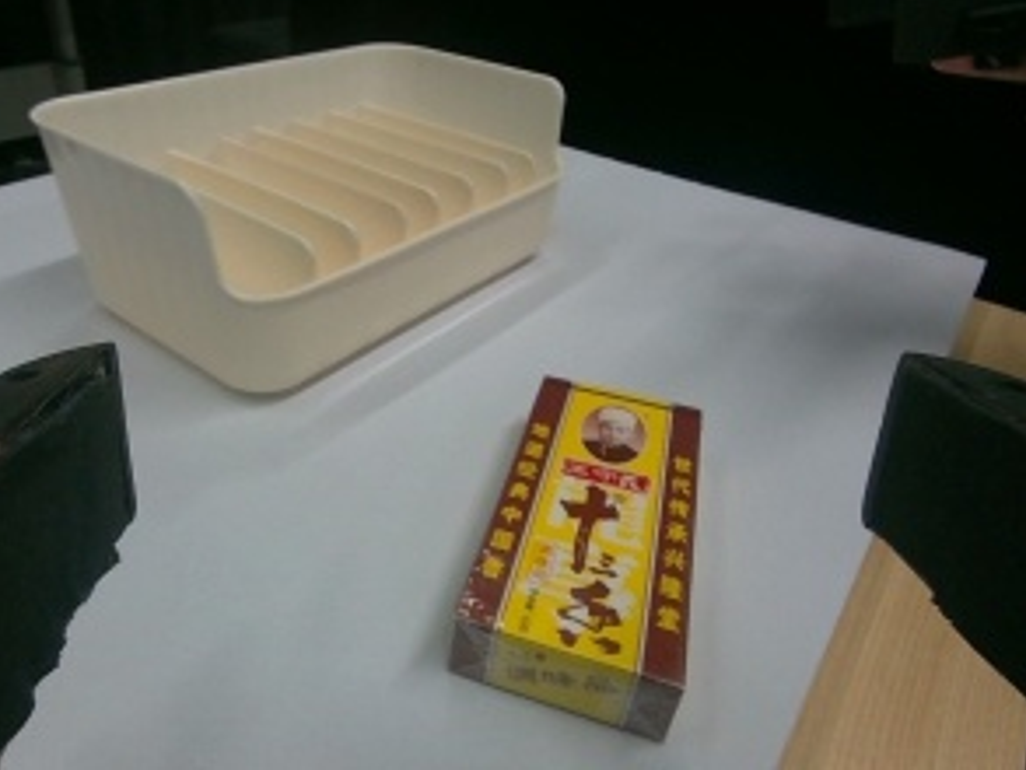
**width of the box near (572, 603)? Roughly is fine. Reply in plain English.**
Roughly 6 centimeters.

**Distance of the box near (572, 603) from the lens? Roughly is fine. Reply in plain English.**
20 centimeters.

